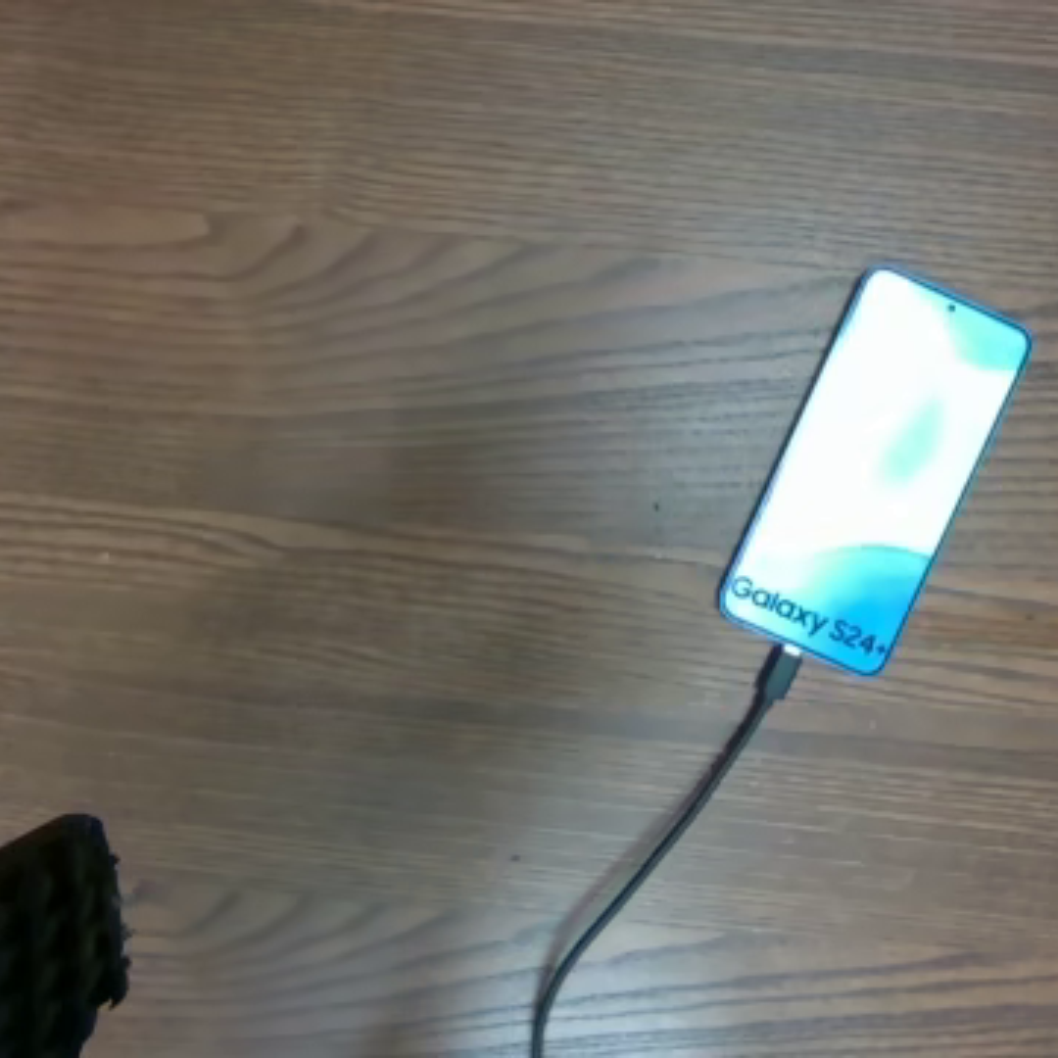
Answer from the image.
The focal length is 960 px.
narrower than 5 centimetres, the phone?

No.

Range to the phone, in cm? No need to be exact.

Approx. 39 centimetres.

wondering how long the phone is
Use cm. No need to be exact.

Approx. 15 centimetres.

